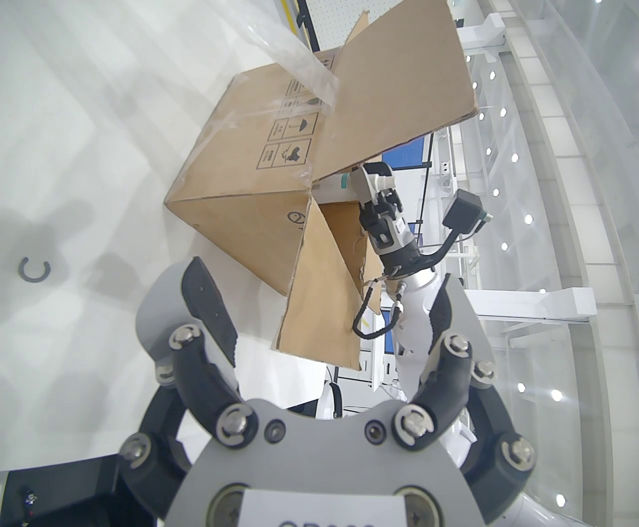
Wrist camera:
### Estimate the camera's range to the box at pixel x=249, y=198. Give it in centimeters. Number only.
20.6

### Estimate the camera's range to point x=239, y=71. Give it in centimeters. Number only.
34.0

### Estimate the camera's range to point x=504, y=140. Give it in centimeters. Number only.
580.9

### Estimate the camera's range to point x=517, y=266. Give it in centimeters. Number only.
553.5

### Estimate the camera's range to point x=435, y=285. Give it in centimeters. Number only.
32.5

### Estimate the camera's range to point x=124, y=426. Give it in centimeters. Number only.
19.7

